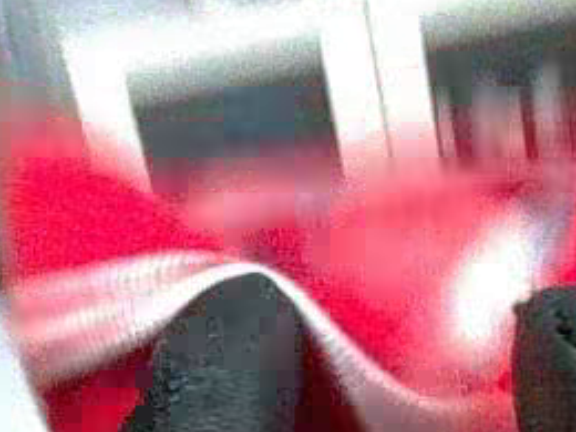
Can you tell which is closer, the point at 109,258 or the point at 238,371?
the point at 238,371

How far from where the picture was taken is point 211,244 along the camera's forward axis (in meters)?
0.114

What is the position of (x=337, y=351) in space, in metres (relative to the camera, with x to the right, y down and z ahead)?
(0.006, 0.015, 0.096)

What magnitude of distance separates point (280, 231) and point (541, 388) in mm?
50

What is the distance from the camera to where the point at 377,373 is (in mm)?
97

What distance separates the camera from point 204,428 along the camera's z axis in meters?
0.069

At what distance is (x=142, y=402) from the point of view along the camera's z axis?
7.4 cm

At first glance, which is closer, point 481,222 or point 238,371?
point 238,371

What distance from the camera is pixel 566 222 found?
4.75 inches

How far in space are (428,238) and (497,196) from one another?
0.45 inches

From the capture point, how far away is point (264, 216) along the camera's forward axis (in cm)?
12.4

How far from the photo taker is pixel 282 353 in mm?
83

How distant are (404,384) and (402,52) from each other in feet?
3.202

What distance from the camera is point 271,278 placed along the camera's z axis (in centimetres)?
9.5

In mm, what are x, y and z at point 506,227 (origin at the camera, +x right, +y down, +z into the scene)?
(30, 2, 122)

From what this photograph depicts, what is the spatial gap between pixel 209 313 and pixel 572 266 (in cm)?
5.5

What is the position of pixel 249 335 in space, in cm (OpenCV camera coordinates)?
(-0.3, 1.1, 8.3)

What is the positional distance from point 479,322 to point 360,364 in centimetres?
2.4

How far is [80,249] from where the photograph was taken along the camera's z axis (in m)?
0.113

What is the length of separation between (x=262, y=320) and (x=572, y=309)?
29mm
